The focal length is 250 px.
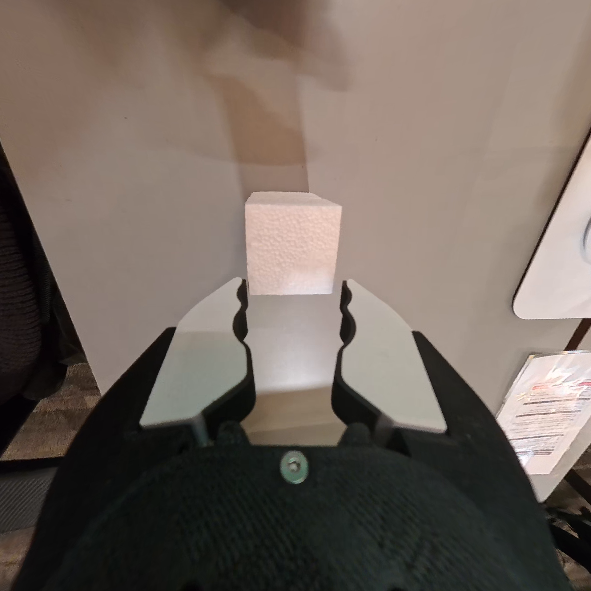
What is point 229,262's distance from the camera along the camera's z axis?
230mm

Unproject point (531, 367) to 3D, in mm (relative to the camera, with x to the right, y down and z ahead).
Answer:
(322, 99, 339)

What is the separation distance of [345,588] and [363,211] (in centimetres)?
23.0

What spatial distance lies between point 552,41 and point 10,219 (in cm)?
46.4

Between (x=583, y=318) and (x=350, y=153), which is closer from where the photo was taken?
(x=350, y=153)

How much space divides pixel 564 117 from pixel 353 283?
0.861 ft

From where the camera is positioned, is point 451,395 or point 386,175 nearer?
point 451,395

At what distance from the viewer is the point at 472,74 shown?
19.1 centimetres

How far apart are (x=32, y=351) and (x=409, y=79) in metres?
0.422

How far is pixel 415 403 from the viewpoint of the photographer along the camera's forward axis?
0.068m

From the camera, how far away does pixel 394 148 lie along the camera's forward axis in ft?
0.677

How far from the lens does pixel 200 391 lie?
0.227 feet

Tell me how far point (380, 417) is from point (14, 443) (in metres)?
1.854

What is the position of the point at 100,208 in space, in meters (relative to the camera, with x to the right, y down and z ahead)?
(-0.156, -0.070, 0.198)

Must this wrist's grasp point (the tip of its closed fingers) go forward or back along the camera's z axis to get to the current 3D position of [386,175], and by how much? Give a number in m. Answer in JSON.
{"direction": "forward", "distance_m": 0.069}

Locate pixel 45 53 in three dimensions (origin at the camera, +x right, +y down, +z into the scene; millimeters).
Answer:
(-159, -154, 158)

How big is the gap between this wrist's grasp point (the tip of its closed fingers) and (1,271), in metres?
0.263

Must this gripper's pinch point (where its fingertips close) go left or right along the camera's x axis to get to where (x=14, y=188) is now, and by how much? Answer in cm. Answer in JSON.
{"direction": "left", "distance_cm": 24.9}

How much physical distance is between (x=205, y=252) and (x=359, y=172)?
5.96 inches

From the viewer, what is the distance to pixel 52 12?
151 millimetres

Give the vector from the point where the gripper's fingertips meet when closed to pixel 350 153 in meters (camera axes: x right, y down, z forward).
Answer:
(0.045, -0.110, 0.058)

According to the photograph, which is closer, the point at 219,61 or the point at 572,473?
the point at 219,61

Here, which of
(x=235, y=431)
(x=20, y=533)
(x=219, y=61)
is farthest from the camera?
(x=20, y=533)

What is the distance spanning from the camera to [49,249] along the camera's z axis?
8.10 inches

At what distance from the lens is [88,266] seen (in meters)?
0.215

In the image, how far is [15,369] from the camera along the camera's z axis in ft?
0.822

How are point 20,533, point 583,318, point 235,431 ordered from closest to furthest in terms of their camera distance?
point 235,431 < point 583,318 < point 20,533
